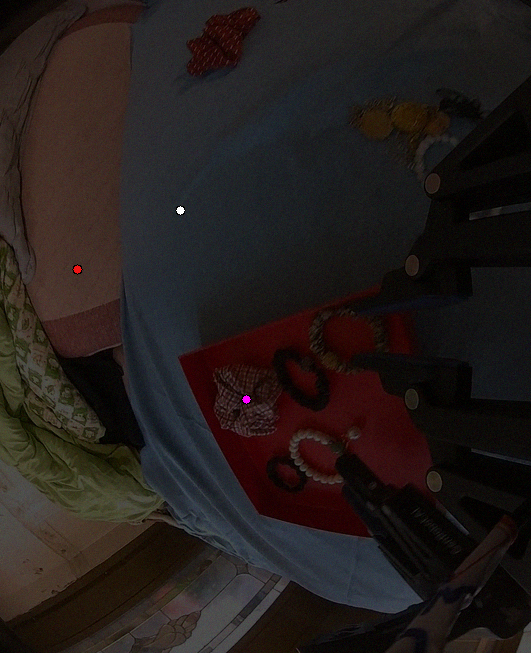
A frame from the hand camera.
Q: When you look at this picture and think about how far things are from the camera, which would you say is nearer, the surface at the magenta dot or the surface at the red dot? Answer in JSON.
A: {"result": "surface at the magenta dot"}
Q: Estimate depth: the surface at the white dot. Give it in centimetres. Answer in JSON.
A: {"result_cm": 27.3}
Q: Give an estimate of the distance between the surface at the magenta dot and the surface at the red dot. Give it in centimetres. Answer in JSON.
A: {"result_cm": 37.8}
